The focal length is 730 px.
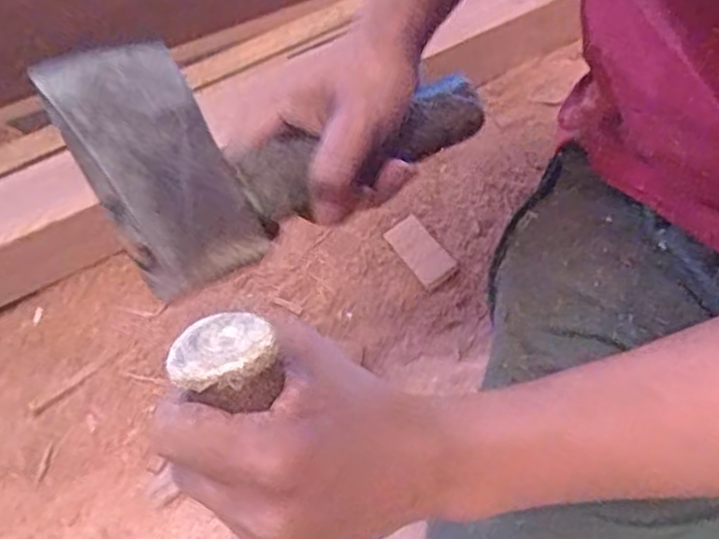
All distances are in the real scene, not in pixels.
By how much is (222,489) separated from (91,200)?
53.0 centimetres

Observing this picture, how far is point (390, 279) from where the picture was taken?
0.714 m

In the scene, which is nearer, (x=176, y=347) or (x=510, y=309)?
(x=176, y=347)

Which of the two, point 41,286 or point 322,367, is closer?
point 322,367

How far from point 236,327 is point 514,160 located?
541 mm

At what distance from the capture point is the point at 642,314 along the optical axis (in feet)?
1.240

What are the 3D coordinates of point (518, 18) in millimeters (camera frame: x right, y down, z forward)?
(190, -300, 866)

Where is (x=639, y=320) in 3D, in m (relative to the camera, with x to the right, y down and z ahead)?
(0.147, 0.027, 0.377)

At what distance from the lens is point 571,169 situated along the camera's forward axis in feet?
1.507

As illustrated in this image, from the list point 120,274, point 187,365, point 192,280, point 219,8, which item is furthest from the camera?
point 219,8

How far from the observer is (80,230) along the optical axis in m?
0.736

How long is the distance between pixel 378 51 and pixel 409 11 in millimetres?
32

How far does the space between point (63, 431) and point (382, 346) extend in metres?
0.302

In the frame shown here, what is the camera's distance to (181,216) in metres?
0.333

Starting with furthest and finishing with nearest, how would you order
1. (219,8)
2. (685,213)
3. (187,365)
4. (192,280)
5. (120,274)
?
(219,8)
(120,274)
(685,213)
(192,280)
(187,365)

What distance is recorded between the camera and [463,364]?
658 mm

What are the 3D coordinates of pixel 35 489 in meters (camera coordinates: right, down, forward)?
(-0.285, 0.194, 0.658)

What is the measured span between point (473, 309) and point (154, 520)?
336 millimetres

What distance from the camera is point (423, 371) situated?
669 mm

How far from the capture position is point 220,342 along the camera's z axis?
274mm

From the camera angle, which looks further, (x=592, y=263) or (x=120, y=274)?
(x=120, y=274)

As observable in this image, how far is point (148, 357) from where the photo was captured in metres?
0.695

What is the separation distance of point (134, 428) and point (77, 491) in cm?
6.9
